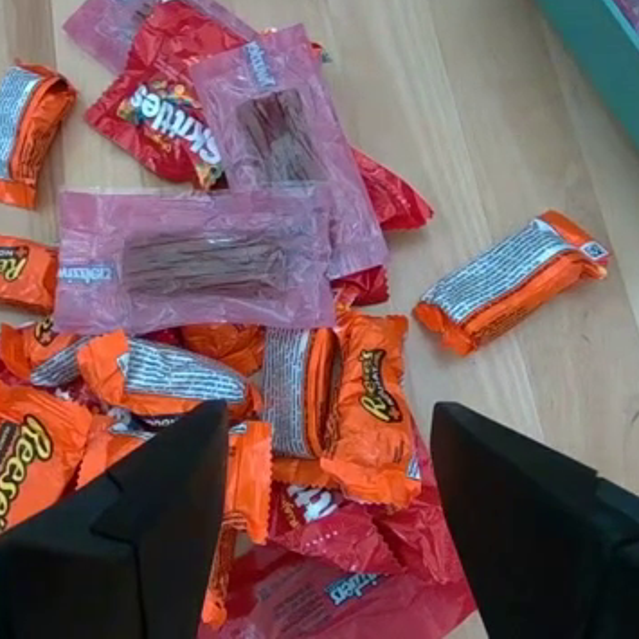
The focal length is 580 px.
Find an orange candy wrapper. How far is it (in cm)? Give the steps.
Position in the image: (549, 258)
Opposite edges: (435, 332), (589, 235)
Size in pixels = sqrt((589 - 435)**2 + (332 - 235)**2) = 182 px
Real size ~ 7.7 cm
Distance from the camera = focal length * real size / size in pixels = 580 * 7.7 / 182 = 24.5 cm
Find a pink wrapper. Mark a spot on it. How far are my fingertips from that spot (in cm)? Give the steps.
Where the fingertips would meet: pixel (335, 418), depth ~ 10.9 cm
Pink wrapper: pixel (200, 258), depth ~ 23.2 cm
Ahead = object depth - fingertip depth = 23.2 - 10.9 = 12.3 cm
Right of the fingertips ~ -4.2 cm
Down from the fingertips ~ -4.3 cm
Distance = sqrt(ahead**2 + right**2 + down**2) = sqrt(12.3**2 + (-4.2)**2 + (-4.3)**2) = 13.7 cm
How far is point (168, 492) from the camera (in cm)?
6.8
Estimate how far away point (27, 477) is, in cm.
22.5
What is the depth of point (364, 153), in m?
0.27
